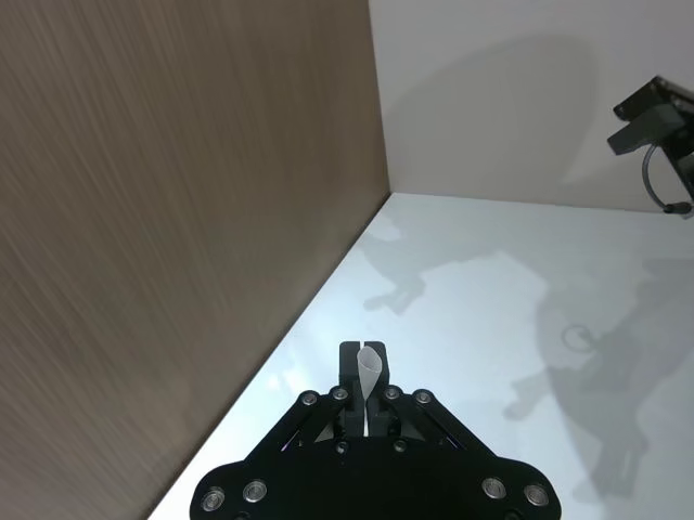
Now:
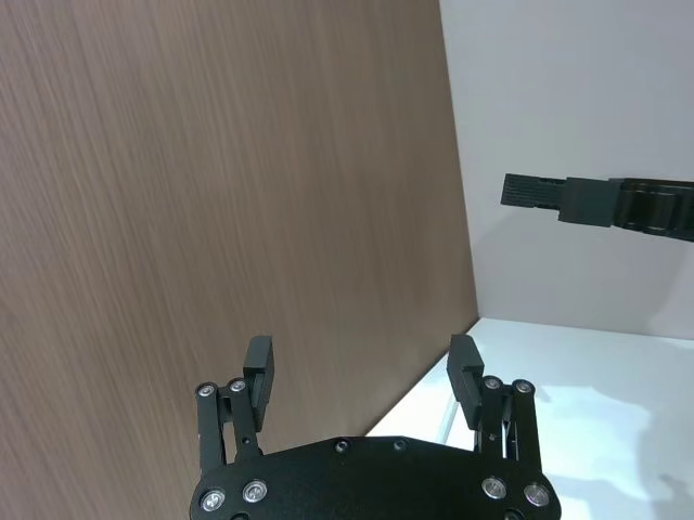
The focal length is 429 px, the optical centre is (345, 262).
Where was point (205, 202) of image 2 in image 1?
[33, 98]
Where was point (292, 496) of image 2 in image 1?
on the gripper
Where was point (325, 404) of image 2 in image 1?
[242, 314]
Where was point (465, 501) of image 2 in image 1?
on the gripper
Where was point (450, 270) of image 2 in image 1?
[362, 146]
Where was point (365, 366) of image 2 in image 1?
[280, 266]
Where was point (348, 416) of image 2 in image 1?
[267, 319]
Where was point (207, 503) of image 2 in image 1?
on the gripper
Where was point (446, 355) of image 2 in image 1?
[360, 237]
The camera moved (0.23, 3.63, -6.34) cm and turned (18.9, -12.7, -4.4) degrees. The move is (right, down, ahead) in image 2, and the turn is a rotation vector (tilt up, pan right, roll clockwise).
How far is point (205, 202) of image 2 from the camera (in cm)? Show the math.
Same point in image 1: (33, 98)
Lens distortion: small
Without the rotation = (33, 98) rotated by (-18.9, 12.7, 4.4) degrees = (181, 241)
Shift in y = 241 - 202 = 39 px
Pixels from centre = 241 - 262 = -21 px
Depth = (focal length · move down - pixels from centre · move ahead) / shift = (429 · 3.63 - (-21) · (-6.34)) / 39 = (1557.27 - 133.14) / 39 = 1424.13 / 39 = 36.5 cm
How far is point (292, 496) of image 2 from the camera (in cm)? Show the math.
Same point in image 1: it moves with the camera, so can't triangulate
Depth by eye ≈ 12.1 cm
